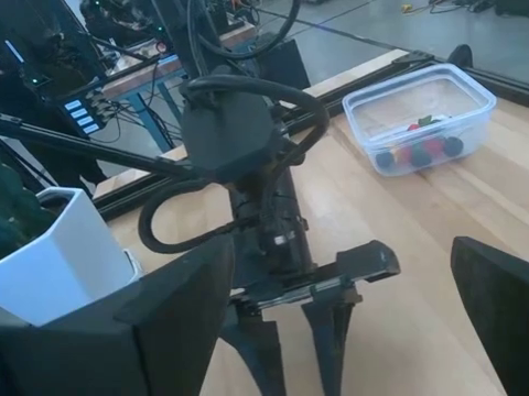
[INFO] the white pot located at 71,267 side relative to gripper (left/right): Left.
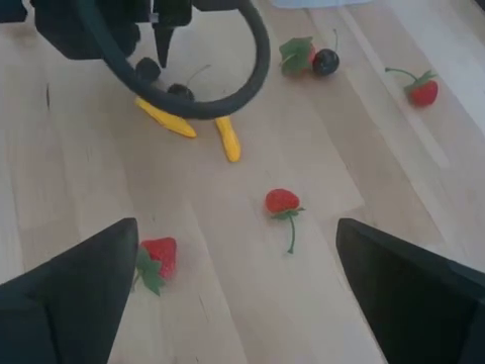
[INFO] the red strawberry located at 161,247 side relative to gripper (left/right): Left.
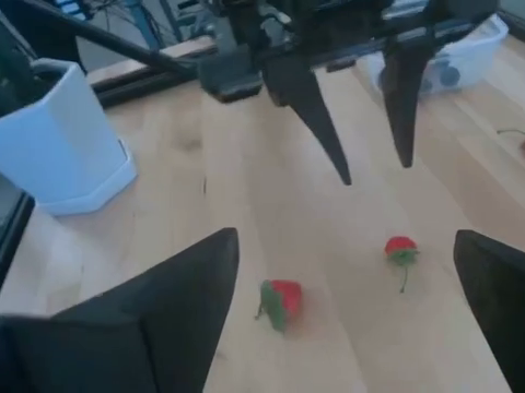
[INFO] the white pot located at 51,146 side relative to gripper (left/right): Left.
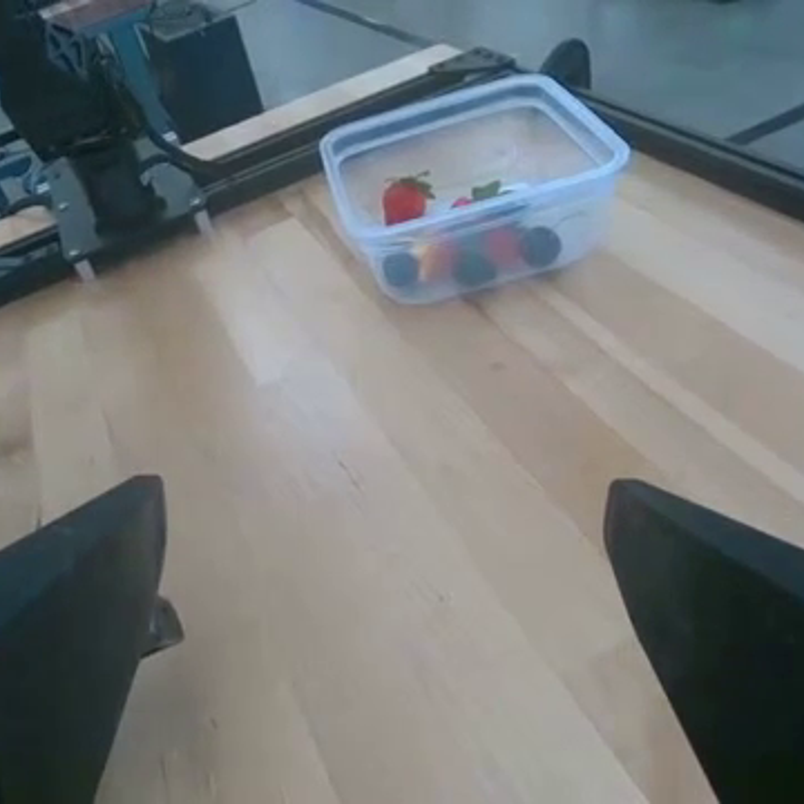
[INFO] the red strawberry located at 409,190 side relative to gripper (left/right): Right.
